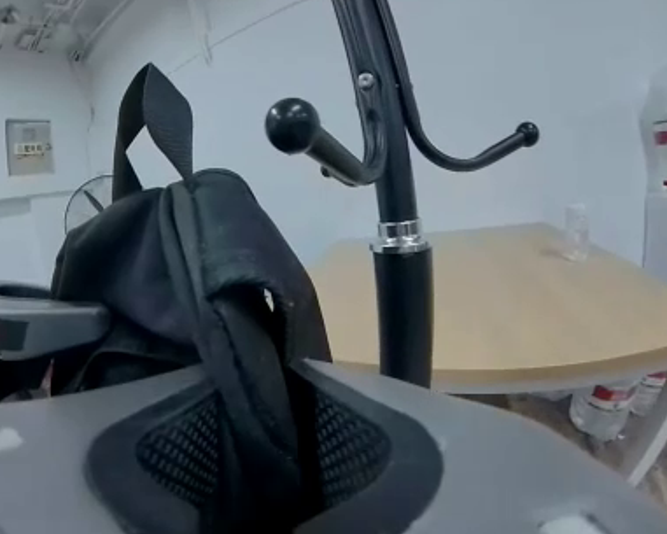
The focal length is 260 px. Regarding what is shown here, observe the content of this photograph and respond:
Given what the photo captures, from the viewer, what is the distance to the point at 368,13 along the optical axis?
0.510 ft

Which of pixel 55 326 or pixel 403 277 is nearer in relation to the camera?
pixel 55 326

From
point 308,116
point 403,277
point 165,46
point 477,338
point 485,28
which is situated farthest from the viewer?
point 165,46

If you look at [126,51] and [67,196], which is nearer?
[126,51]

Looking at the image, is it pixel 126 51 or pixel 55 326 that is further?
pixel 126 51

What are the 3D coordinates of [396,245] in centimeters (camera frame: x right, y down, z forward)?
(4.8, -1.5, 20.2)

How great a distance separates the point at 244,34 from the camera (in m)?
1.134

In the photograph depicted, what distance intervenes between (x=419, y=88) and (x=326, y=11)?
2.098 feet

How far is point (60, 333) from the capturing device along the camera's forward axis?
9.7 centimetres

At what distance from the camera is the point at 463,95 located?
3.341ft

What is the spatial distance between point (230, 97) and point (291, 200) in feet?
2.456

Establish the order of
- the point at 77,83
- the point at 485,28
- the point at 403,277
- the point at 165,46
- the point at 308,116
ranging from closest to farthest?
the point at 308,116 → the point at 403,277 → the point at 485,28 → the point at 165,46 → the point at 77,83

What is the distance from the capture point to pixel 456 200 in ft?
3.869

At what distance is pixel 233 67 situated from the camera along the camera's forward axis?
4.002 ft

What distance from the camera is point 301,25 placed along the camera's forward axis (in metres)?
1.060

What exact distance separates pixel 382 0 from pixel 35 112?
3001 millimetres

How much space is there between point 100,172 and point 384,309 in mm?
2834

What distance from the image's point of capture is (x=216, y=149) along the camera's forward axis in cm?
142.6

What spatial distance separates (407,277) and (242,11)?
184.0cm

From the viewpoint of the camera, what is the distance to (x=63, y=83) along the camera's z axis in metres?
1.302

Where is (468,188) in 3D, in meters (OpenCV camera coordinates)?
(0.620, -0.337, 1.146)

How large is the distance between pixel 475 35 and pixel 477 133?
45.8 centimetres

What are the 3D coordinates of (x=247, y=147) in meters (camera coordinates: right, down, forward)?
(-0.479, -0.690, 1.369)
